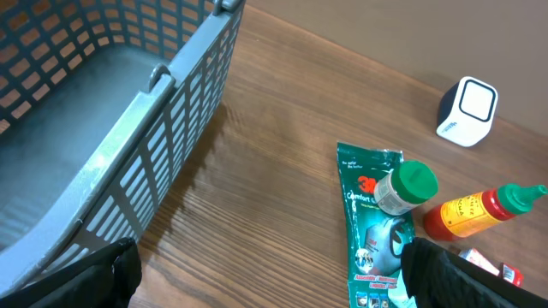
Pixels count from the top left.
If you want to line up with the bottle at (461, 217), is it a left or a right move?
For the bottle at (461, 217), it's right.
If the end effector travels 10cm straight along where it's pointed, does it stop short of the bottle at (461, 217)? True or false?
true
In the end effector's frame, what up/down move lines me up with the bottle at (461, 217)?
Move 19.9cm down.
